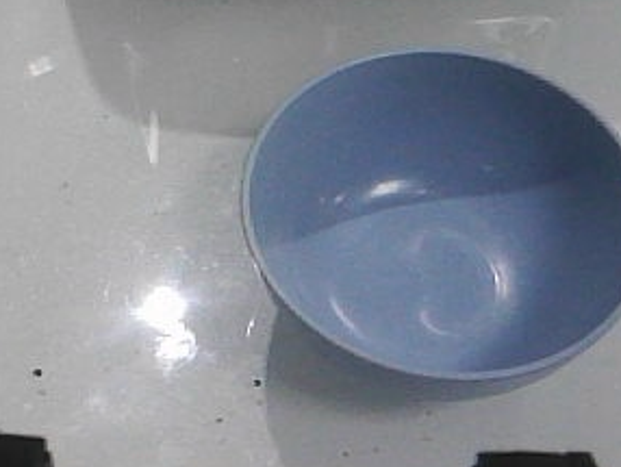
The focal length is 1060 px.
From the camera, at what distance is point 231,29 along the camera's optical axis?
1.542 feet

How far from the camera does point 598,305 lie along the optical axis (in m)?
0.34

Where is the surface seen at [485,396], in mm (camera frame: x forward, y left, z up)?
(341, -56, -52)

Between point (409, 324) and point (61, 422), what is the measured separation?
5.02 inches

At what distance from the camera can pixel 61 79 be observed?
450mm

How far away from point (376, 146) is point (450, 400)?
0.346 ft

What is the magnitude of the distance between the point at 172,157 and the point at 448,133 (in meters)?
0.11

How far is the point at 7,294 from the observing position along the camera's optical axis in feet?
1.28

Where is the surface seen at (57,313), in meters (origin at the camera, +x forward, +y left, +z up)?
(0.385, 0.093, -0.029)

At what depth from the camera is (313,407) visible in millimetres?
369

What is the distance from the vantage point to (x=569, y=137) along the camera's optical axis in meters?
0.39

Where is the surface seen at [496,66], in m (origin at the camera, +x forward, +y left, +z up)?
(0.388, -0.066, 0.060)

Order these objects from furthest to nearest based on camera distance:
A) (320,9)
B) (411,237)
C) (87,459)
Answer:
(320,9) → (411,237) → (87,459)

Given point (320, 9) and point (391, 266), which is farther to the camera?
point (320, 9)

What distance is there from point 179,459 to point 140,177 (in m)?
0.12

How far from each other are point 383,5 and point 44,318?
0.21m

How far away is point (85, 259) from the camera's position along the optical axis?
399 mm

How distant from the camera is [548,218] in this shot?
393 millimetres

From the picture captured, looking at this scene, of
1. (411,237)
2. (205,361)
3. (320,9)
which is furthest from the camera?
(320,9)

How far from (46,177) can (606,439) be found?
232mm

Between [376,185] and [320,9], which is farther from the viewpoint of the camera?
[320,9]

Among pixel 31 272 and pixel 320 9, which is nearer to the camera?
pixel 31 272

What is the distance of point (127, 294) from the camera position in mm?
391
